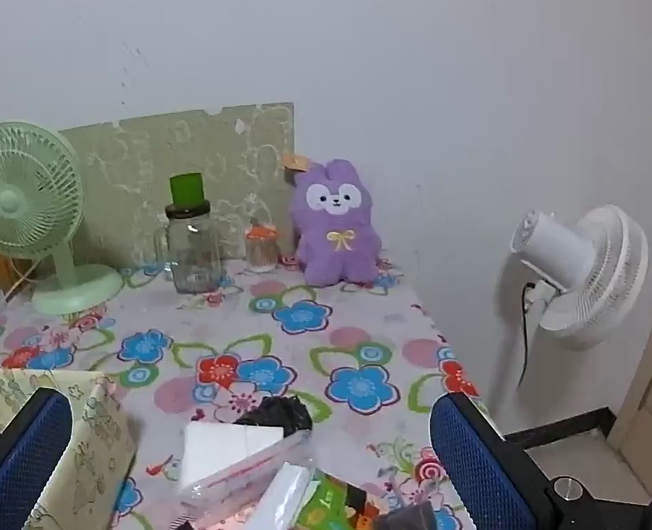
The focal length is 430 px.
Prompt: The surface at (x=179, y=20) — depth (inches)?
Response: From the viewpoint of this photo, the surface at (x=179, y=20) is 25.1 in away.

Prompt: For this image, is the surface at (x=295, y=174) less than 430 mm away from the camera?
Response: No.

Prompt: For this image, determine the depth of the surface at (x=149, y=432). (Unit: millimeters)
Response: Measured from the camera, the surface at (x=149, y=432) is 391 mm away.

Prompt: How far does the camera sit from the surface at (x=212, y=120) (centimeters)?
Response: Measured from the camera, the surface at (x=212, y=120) is 72.0 cm away.

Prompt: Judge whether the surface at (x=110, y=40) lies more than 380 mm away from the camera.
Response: Yes.

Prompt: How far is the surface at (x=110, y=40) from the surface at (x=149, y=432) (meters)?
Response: The Euclidean distance from the surface at (x=110, y=40) to the surface at (x=149, y=432) measures 0.654 m.

